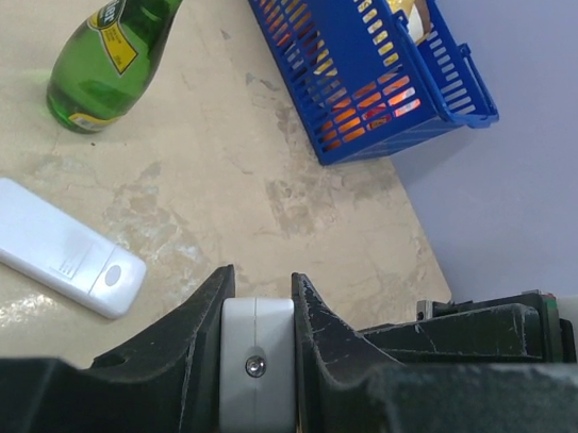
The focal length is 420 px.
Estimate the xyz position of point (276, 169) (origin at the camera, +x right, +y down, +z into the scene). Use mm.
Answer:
(-17, -63, 558)

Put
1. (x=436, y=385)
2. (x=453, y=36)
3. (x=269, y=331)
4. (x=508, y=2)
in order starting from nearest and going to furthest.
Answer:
(x=436, y=385), (x=269, y=331), (x=508, y=2), (x=453, y=36)

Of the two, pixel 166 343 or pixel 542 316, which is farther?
pixel 542 316

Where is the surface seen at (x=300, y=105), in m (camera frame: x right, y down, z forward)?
(0.018, -0.171, 0.639)

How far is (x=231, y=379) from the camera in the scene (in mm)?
101

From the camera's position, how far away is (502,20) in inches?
27.41

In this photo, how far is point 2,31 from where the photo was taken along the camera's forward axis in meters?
0.355

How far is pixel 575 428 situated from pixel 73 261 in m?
0.339

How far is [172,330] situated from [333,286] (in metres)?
0.478

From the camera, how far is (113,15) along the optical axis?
0.943ft

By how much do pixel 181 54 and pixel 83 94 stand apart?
211 millimetres

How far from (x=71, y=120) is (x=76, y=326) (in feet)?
0.564

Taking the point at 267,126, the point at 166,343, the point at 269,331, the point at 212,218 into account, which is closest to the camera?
the point at 166,343

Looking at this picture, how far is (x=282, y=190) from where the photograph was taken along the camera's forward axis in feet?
1.807

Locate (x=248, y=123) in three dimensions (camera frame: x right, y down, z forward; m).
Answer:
(-0.054, -0.123, 0.551)

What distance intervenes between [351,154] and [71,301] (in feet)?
1.363

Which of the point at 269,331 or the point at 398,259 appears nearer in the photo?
the point at 269,331

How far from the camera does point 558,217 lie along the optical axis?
0.696m

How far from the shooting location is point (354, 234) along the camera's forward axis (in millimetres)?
637

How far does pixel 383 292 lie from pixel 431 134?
26.7 cm

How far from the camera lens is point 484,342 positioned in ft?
0.582

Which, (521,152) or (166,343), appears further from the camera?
(521,152)

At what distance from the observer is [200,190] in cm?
45.1
